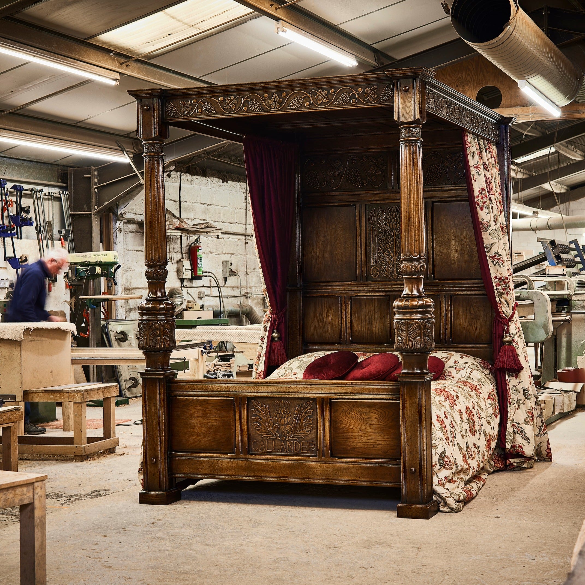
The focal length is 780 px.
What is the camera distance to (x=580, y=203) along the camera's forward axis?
18625 mm

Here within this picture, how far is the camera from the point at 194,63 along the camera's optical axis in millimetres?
7605

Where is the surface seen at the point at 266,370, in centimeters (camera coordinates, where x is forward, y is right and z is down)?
(601, -20, 61)

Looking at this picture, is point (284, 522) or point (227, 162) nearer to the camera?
point (284, 522)

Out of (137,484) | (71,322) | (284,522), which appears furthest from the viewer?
(71,322)

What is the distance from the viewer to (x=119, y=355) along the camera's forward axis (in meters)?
8.05

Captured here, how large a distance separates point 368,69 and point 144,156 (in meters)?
4.39

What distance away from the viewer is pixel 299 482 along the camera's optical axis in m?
4.82

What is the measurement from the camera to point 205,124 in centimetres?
550

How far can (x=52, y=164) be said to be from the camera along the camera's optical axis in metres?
10.0

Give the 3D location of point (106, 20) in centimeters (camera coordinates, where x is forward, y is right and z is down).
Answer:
(637, -153, -223)

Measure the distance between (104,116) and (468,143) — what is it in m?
4.75

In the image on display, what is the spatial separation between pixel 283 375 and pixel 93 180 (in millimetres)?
5543

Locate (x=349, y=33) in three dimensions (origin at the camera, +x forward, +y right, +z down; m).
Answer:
(7.62, 0.56, -2.54)

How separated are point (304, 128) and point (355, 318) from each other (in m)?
1.54

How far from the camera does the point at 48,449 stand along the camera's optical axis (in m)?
6.48

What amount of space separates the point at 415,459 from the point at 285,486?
1194 millimetres

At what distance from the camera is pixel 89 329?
9.62m

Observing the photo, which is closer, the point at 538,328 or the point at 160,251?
the point at 160,251

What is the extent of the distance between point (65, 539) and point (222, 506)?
1028mm

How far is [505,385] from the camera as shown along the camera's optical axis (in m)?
5.72

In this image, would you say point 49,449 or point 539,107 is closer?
point 49,449

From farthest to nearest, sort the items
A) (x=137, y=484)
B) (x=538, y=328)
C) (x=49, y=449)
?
(x=538, y=328) → (x=49, y=449) → (x=137, y=484)
